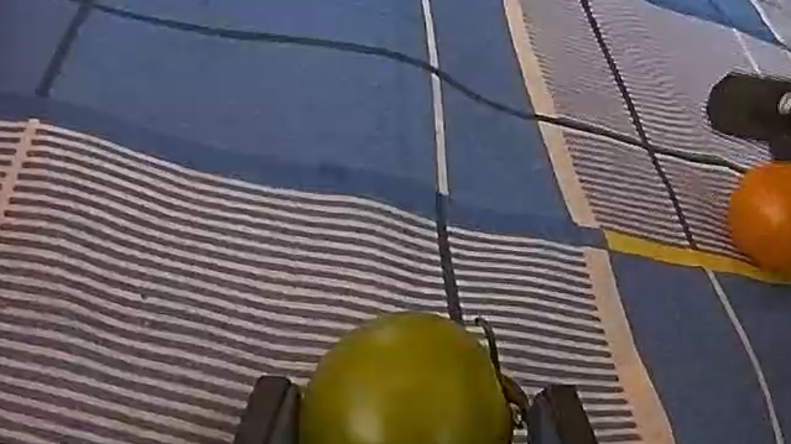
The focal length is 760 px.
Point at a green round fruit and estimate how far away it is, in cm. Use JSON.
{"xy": [404, 422], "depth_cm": 10.2}
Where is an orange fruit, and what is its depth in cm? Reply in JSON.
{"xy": [789, 220], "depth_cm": 19.4}
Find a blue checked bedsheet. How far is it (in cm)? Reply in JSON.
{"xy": [245, 98], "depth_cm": 17.7}
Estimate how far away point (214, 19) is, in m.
0.193
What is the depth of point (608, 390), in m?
0.153
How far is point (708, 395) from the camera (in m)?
0.162
